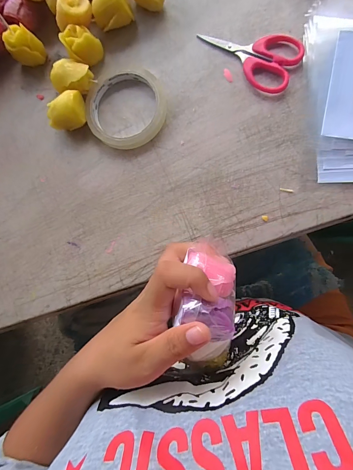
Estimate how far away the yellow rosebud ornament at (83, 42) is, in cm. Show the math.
Edge pixels: (65, 27), (100, 62)
Physical size ≈ 5.5 cm
Size in pixels = sqrt((100 - 65)^2 + (62 - 27)^2) = 49 px
Focal length ≈ 290 px
Depth = focal length * physical size / size in pixels = 290 * 5.5 / 49 = 32.6 cm
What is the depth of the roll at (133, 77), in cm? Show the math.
Edge pixels: (85, 107), (167, 107)
Physical size ≈ 9.3 cm
Size in pixels = 167 - 85 = 82 px
Depth = focal length * physical size / size in pixels = 290 * 9.3 / 82 = 32.9 cm
